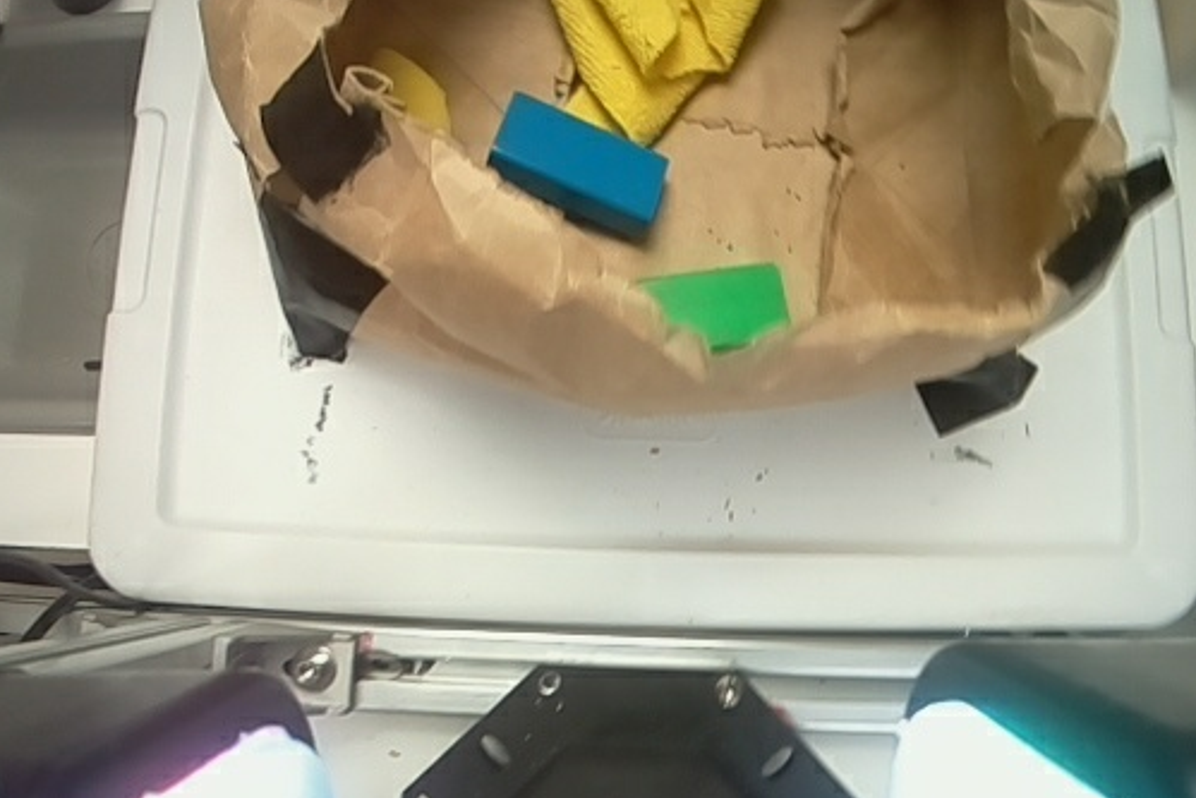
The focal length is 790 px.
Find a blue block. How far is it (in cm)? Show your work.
Pixel: (578, 166)
Edge pixels: (499, 134), (659, 205)
Size in the image = √((659 − 499)² + (205 − 134)²) = 175 px
Physical size ≈ 6.0 cm
Distance from the camera = focal length × physical size ÷ size in the image = 790 × 6.0 ÷ 175 = 27.1 cm
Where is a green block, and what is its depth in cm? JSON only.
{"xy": [732, 307], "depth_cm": 27.8}
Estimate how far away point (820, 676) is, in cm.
27.0
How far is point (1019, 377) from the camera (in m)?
0.283
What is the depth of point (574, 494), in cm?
28.4
